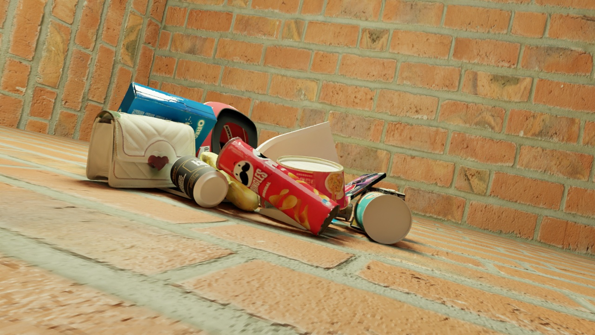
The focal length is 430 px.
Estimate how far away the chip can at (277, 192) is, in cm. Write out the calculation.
Opposite edges: (221, 149), (330, 223)
Actual span across the view ≈ 23.8 cm
Span in pixels = sqrt((330 - 221)^2 + (223 - 149)^2) = 132 px
Depth = focal length * actual span / span in pixels = 430 * 23.8 / 132 = 77.5 cm
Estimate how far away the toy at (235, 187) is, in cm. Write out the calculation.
Opposite edges: (199, 154), (255, 210)
Actual span across the view ≈ 16.7 cm
Span in pixels = sqrt((255 - 199)^2 + (210 - 154)^2) = 79 px
Depth = focal length * actual span / span in pixels = 430 * 16.7 / 79 = 90.9 cm
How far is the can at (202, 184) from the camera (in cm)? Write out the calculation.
Opposite edges: (174, 162), (223, 199)
Actual span across the view ≈ 11.9 cm
Span in pixels = sqrt((223 - 174)^2 + (199 - 162)^2) = 61 px
Depth = focal length * actual span / span in pixels = 430 * 11.9 / 61 = 83.9 cm
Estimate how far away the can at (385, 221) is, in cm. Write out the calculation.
Opposite edges: (351, 222), (412, 221)
Actual span across the view ≈ 13.1 cm
Span in pixels = sqrt((412 - 351)^2 + (222 - 221)^2) = 61 px
Depth = focal length * actual span / span in pixels = 430 * 13.1 / 61 = 92.3 cm
